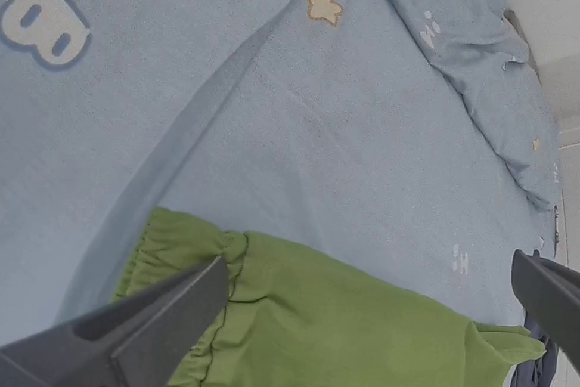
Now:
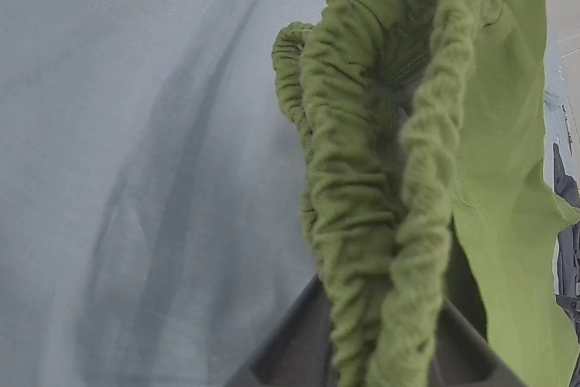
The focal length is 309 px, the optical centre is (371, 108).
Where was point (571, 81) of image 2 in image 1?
[568, 176]
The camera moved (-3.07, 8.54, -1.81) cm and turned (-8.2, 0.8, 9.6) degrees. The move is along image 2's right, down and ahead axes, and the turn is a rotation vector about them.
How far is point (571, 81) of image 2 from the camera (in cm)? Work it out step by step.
In image 1: (568, 176)
Lens distortion: too large to triangulate
Depth by eye ≈ 108.0 cm
